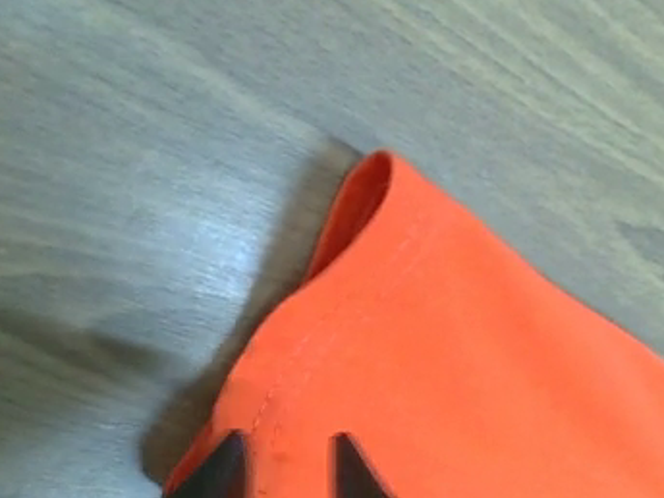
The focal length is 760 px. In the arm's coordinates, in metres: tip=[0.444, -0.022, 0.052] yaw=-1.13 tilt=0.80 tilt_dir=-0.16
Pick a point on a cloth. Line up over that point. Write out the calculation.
Cloth: at (506, 402)
Where the gripper would land: (225, 407)
Gap right in the picture: about 0.083 m
Gap up in the picture: about -0.011 m
Picture right, in the arm's axes = (cos(yaw), sin(yaw)) = (cos(-1.13), sin(-1.13)) = (0.427, -0.904)
Picture up, in the arm's axes = (-sin(yaw), cos(yaw)) = (0.904, 0.427)
Move = gap right * picture right + gap up * picture up = 0.083 * (0.427, -0.904) + (-0.011) * (0.904, 0.427) = (0.025, -0.080) m
Goal = tip + move = (0.444, -0.022) + (0.025, -0.080) = (0.469, -0.102) m
Distance to move = sqrt(0.025^2 + (-0.080)^2) = 0.084 m
Lined up to begin with (within 0.02 m)? 0.084 >= 0.02, so no
